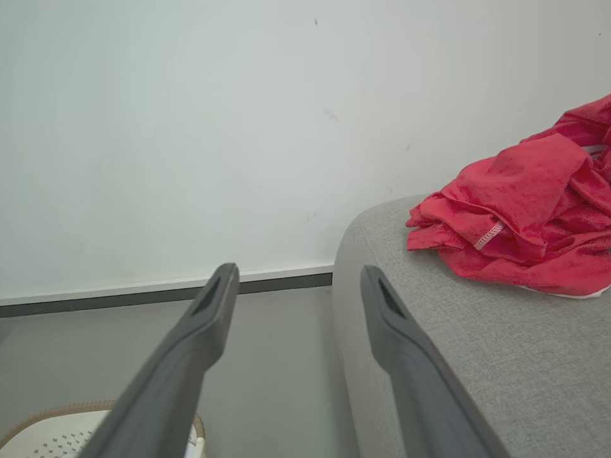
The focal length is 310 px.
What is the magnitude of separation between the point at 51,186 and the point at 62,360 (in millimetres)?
405

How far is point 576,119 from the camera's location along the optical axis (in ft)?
0.896

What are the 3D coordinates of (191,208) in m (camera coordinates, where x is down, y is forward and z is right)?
(-0.046, 0.726, -0.267)

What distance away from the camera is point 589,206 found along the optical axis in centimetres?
24.8

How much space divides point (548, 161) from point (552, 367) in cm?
15.9

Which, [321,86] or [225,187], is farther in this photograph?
[225,187]

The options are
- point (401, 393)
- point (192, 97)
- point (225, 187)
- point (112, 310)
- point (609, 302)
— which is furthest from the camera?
point (112, 310)

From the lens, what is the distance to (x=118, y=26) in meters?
0.557

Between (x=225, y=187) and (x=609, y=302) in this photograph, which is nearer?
(x=609, y=302)

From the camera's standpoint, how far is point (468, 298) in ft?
0.884

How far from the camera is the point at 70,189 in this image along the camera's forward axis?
687mm

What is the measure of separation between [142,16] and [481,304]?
2.243ft

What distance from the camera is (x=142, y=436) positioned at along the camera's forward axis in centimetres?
5.1

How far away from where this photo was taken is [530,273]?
0.239 metres

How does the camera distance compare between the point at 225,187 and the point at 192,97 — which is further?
the point at 225,187

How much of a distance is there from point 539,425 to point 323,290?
0.670m

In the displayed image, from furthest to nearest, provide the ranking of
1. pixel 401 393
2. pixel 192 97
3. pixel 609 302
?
pixel 192 97 → pixel 609 302 → pixel 401 393

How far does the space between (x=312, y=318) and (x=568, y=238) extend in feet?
1.907

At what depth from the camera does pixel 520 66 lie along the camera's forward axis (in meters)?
0.619

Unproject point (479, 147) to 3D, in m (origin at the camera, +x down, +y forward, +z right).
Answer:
(-0.179, 0.693, 0.380)

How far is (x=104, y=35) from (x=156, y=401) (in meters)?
0.715

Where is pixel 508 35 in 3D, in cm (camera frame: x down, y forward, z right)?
(-36.3, 59.3, 37.9)

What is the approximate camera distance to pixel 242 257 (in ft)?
2.604
